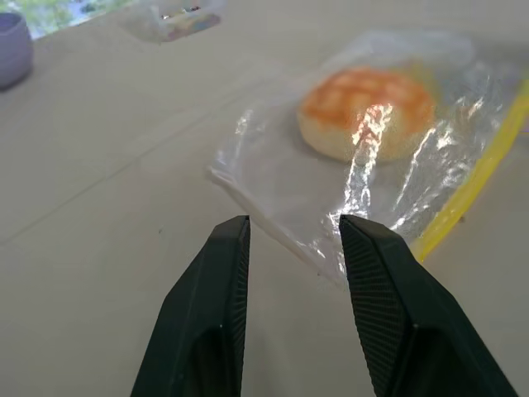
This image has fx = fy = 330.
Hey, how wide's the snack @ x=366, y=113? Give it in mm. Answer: 90 mm
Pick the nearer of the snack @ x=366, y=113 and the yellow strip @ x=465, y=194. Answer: the yellow strip
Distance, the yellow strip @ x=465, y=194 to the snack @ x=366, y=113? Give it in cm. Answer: 7.6 cm
